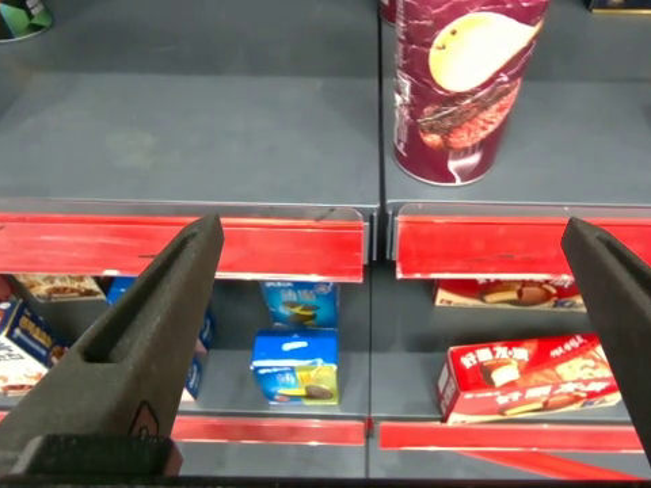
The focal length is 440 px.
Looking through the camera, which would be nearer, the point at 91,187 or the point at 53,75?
the point at 91,187

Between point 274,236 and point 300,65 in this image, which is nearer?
point 274,236

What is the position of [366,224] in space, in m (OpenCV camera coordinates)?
(0.025, -0.011, 0.258)

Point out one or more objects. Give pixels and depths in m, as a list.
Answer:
- upright maroon can [460,82]: 0.211 m

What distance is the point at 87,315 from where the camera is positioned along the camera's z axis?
2.147ft

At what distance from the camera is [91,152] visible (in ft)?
1.033

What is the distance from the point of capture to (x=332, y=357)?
0.486 meters

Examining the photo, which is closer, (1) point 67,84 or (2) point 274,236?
(2) point 274,236

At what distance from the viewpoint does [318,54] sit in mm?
371

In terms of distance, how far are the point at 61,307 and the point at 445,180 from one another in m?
0.614

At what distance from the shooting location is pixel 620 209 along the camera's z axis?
0.243 metres

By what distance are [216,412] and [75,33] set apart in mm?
439

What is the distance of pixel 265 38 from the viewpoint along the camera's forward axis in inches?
15.48

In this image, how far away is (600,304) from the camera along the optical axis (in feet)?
0.330

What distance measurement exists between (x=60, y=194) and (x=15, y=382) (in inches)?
15.93

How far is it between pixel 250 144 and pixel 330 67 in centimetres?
10.7

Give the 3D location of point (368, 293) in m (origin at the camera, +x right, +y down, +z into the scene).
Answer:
(0.065, 0.074, 0.659)

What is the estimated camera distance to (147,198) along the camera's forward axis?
11.08 inches
